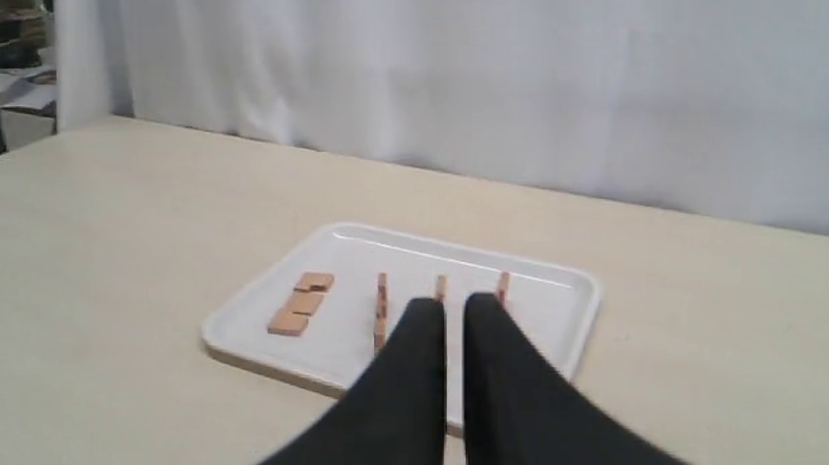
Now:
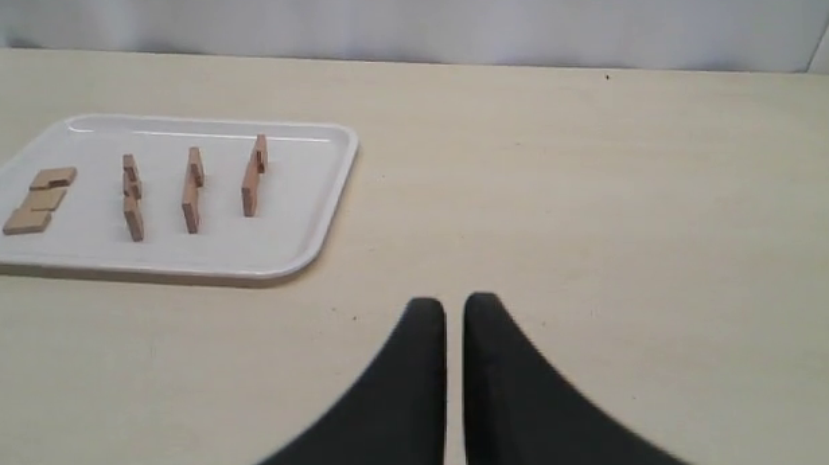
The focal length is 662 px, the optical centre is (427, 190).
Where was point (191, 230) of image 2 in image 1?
hidden
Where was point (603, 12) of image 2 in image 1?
out of view
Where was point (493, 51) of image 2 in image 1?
[763, 211]
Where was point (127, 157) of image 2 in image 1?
[381, 276]
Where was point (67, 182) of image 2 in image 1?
[326, 288]
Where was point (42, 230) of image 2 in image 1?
[299, 334]
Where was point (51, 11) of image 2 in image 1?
[334, 121]
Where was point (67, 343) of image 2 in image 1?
hidden
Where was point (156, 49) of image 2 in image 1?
[414, 164]
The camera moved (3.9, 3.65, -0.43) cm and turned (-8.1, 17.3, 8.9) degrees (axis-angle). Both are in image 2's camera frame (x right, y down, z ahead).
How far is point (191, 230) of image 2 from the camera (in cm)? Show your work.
In image 1: hidden, so can't triangulate
Estimated depth ≈ 45.1 cm
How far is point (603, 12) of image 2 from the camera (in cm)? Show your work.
In image 1: out of view, so can't triangulate
Estimated depth ≈ 63.9 cm
